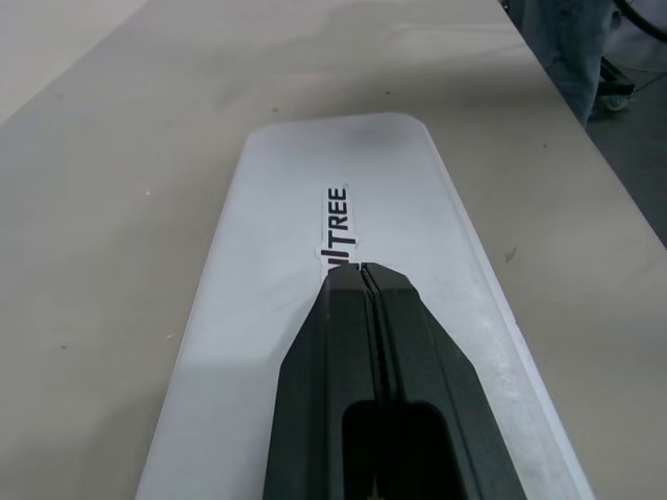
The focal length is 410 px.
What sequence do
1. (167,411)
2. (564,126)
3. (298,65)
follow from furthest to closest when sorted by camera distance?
1. (298,65)
2. (564,126)
3. (167,411)

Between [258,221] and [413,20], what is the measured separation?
276 millimetres

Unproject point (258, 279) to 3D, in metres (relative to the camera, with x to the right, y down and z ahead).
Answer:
(-0.021, 0.008, 0.114)

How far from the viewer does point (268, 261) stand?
4.66 inches

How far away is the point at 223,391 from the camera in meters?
0.09

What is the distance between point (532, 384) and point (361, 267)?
0.144 ft

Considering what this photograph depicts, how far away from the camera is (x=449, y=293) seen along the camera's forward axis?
10.3 centimetres

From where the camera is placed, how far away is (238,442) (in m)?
0.08

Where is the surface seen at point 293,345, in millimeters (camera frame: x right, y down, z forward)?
(-7, 16, 69)

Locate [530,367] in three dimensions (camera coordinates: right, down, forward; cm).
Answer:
(4.3, 2.5, 9.0)

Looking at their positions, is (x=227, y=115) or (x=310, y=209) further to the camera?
(x=227, y=115)

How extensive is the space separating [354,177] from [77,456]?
0.384ft

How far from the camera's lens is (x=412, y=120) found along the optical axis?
0.563 feet

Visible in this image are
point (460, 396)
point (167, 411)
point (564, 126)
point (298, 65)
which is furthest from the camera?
point (298, 65)

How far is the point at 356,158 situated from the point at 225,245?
0.06 metres

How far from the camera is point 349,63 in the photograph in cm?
28.2

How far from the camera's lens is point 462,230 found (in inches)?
4.80

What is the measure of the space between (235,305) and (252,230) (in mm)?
29

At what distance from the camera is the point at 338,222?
127 mm

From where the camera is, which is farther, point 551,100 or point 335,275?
point 551,100

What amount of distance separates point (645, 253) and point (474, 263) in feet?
0.27

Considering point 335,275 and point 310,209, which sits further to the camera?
point 310,209

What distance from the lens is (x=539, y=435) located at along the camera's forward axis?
78 millimetres
